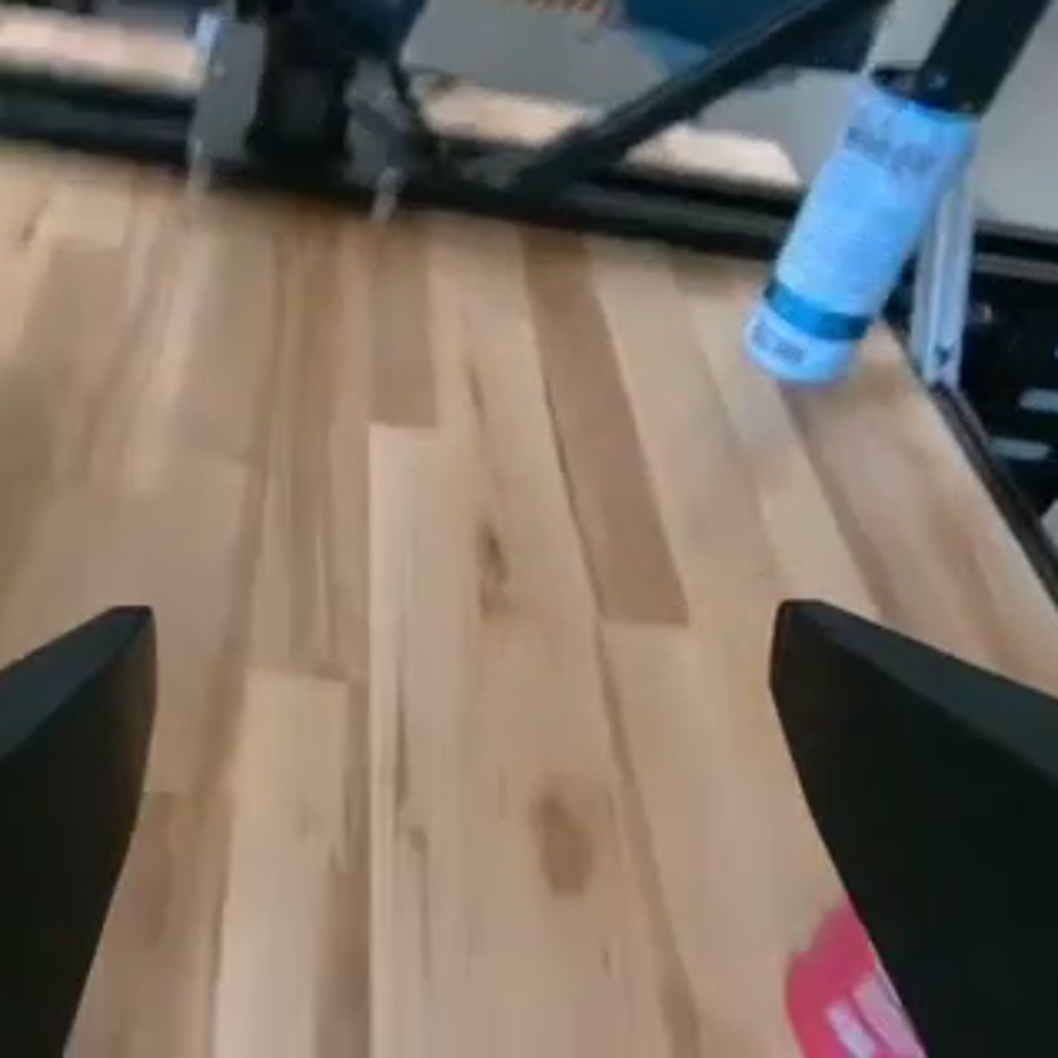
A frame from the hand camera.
What's the overall length of the white can seen at column 906, row 144 (mm)? Answer: 148
Determine whether the white can seen at column 906, row 144 is wider than 80 mm. Answer yes or no. Answer: No.
